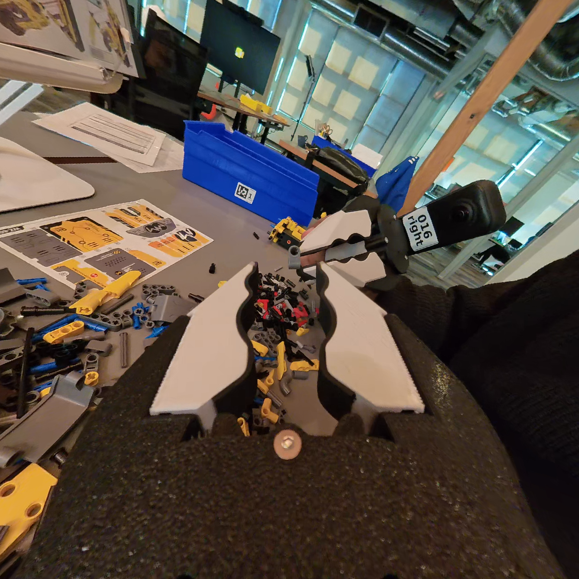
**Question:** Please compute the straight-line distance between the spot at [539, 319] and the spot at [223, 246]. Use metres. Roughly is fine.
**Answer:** 0.40

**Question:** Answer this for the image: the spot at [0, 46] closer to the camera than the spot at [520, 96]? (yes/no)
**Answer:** yes

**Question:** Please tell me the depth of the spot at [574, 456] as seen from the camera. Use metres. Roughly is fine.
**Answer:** 0.18

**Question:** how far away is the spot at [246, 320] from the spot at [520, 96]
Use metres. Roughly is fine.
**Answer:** 6.18

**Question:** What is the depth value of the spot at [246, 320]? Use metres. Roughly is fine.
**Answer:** 0.10

